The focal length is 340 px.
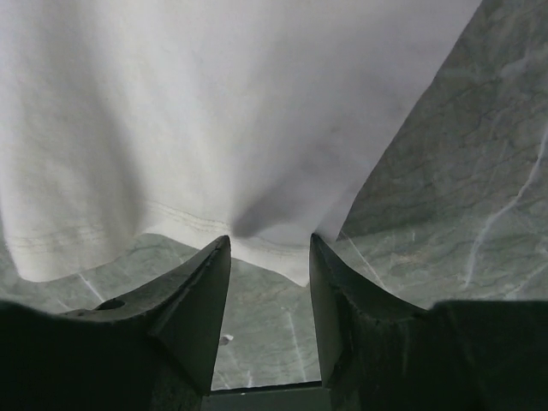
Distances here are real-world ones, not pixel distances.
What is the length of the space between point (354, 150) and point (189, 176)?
6.9cm

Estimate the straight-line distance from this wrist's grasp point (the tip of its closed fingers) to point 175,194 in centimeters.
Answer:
4.7

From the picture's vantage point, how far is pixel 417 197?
13.1 cm

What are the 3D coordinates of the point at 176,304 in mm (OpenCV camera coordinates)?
(-24, 23, 78)

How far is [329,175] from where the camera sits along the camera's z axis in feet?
0.43

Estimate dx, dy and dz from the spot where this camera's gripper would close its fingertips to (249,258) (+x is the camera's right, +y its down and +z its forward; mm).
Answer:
(-11, 9, 21)

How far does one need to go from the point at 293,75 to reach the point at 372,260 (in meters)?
0.09

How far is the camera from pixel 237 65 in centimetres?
11.0

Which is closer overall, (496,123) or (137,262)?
(496,123)

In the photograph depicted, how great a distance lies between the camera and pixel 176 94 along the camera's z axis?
12.0 cm

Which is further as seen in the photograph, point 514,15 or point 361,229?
point 361,229

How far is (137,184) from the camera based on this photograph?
0.475 feet

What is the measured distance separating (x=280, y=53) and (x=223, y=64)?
20mm

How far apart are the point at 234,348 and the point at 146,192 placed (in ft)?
0.46

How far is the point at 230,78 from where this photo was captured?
0.370 ft

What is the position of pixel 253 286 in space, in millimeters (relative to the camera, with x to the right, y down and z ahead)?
(-15, 45, 185)

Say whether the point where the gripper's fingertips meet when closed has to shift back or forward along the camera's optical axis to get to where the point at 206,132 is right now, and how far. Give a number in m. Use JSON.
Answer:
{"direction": "back", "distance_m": 0.022}

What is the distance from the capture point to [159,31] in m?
0.11

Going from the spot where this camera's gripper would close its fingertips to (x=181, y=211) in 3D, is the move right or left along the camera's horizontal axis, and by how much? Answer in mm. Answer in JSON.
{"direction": "left", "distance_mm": 41}

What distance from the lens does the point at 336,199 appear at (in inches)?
5.45

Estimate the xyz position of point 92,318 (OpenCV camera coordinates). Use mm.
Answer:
(-35, 22, 63)

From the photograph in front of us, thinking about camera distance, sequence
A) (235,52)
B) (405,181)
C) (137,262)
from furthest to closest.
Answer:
(137,262)
(405,181)
(235,52)

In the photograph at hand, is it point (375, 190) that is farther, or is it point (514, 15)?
point (375, 190)

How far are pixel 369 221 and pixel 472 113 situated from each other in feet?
0.18

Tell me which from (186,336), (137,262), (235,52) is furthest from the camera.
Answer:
(137,262)

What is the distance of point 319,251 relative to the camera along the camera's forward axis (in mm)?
124

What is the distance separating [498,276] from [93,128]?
0.592 ft
